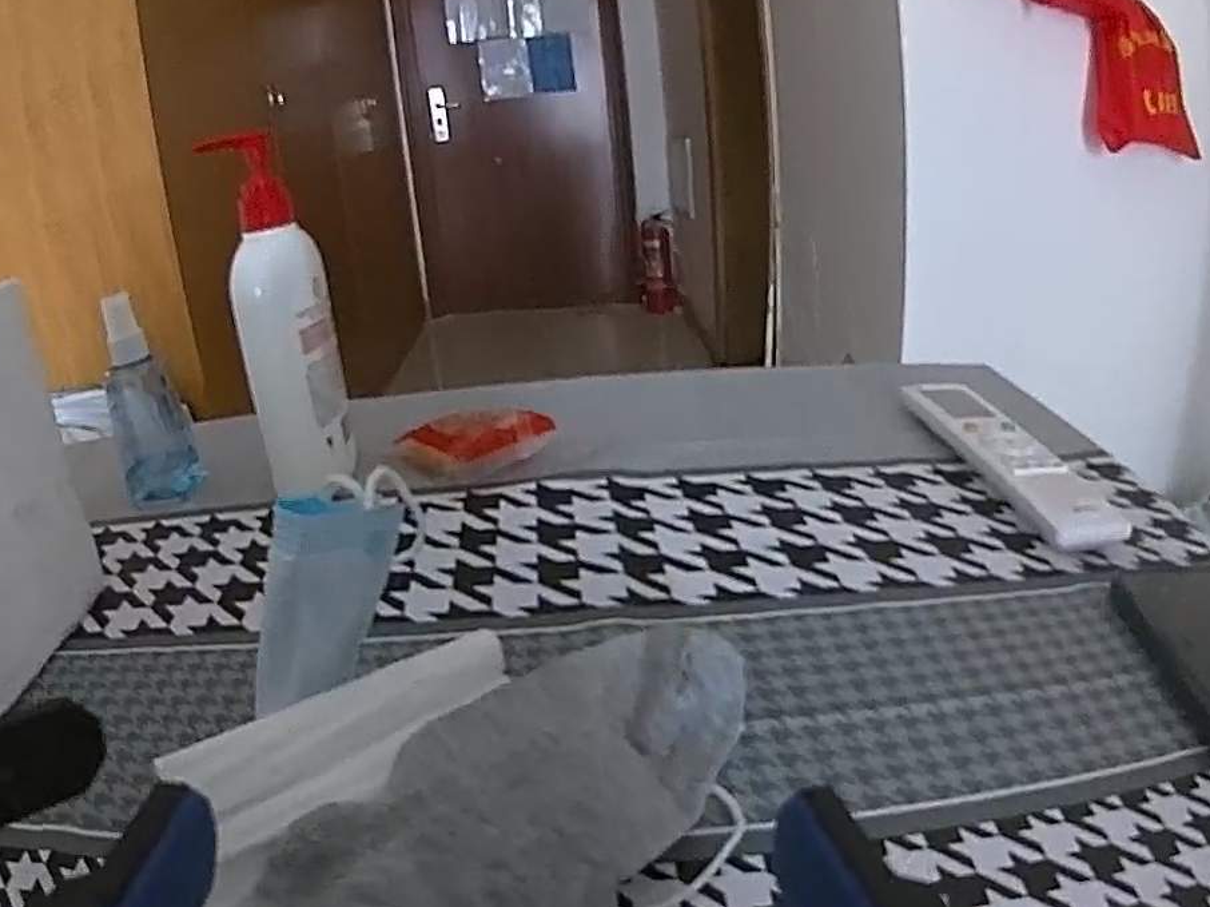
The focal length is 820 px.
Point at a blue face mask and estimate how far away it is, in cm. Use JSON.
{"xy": [331, 553], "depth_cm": 22.9}
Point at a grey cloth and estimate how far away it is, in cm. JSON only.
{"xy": [442, 891], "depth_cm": 18.5}
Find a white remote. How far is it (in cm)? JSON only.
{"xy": [1037, 481], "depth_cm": 32.8}
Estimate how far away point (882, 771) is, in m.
0.225
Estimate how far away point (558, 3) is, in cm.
300.3
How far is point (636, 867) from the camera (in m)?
0.185
